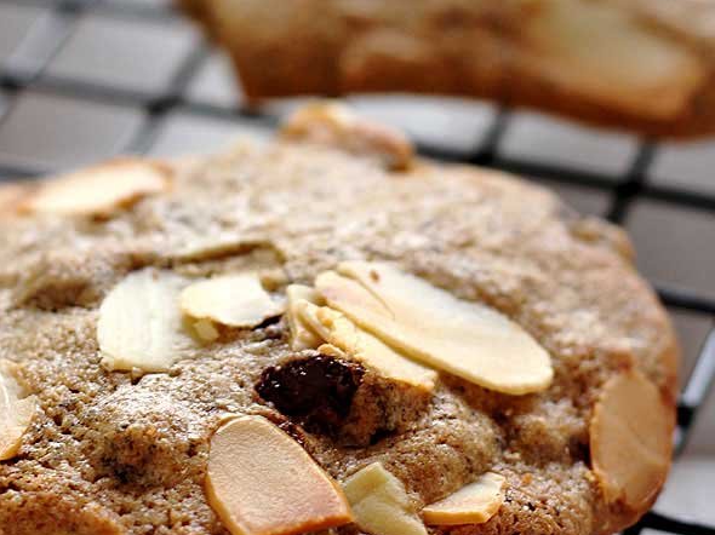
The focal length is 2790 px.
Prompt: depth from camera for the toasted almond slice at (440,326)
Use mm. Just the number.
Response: 234

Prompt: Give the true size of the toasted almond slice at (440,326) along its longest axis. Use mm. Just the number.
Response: 21

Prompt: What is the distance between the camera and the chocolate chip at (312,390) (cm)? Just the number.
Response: 22.6

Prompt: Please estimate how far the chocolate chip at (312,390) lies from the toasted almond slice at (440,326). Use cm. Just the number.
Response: 1.5

